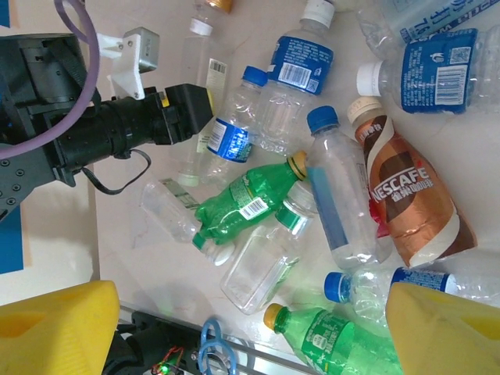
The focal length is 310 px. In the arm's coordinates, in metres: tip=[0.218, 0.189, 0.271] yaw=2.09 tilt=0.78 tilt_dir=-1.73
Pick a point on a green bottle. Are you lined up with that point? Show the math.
Green bottle: pixel (254, 195)
Where the gripper would land if lowered straight down: (400, 228)
Error right in the picture ≈ -0.154 m
Error up in the picture ≈ 0.023 m
Picture right, in the arm's axes = (cos(yaw), sin(yaw)) = (cos(2.09), sin(2.09)) = (-0.496, 0.868)
Picture up, in the arm's axes = (-sin(yaw), cos(yaw)) = (-0.868, -0.496)
Move = error right × picture right + error up × picture up = -0.154 × (-0.496, 0.868) + 0.023 × (-0.868, -0.496) = (0.056, -0.145) m
New position = tip + move = (0.218, 0.189) + (0.056, -0.145) = (0.274, 0.044) m
Length of the move = √(0.056² + (-0.145)²) = 0.155 m
Lined up (within 0.02 m)? 0.155 ≥ 0.02, so no
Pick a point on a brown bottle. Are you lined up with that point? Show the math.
Brown bottle: pixel (430, 230)
Where the gripper would land if lowered straight down: (400, 228)
Error right in the picture ≈ 0.021 m
Error up in the picture ≈ 0.001 m
Picture right, in the arm's axes = (cos(yaw), sin(yaw)) = (cos(2.09), sin(2.09)) = (-0.496, 0.868)
Picture up, in the arm's axes = (-sin(yaw), cos(yaw)) = (-0.868, -0.496)
Move = error right × picture right + error up × picture up = 0.021 × (-0.496, 0.868) + 0.001 × (-0.868, -0.496) = (-0.011, 0.018) m
New position = tip + move = (0.218, 0.189) + (-0.011, 0.018) = (0.207, 0.207) m
Length of the move = √((-0.011)² + 0.018²) = 0.021 m
Lined up (within 0.02 m)? 0.021 ≥ 0.02, so no
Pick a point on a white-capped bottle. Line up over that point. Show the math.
White-capped bottle: pixel (302, 58)
Where the gripper would land if lowered straight down: (400, 228)
Error right in the picture ≈ -0.090 m
Error up in the picture ≈ 0.161 m
Picture right, in the arm's axes = (cos(yaw), sin(yaw)) = (cos(2.09), sin(2.09)) = (-0.496, 0.868)
Picture up, in the arm's axes = (-sin(yaw), cos(yaw)) = (-0.868, -0.496)
Move = error right × picture right + error up × picture up = -0.090 × (-0.496, 0.868) + 0.161 × (-0.868, -0.496) = (-0.095, -0.158) m
New position = tip + move = (0.218, 0.189) + (-0.095, -0.158) = (0.123, 0.031) m
Length of the move = √((-0.095)² + (-0.158)²) = 0.184 m
Lined up before the move (within 0.02 m)? 0.184 ≥ 0.02, so no
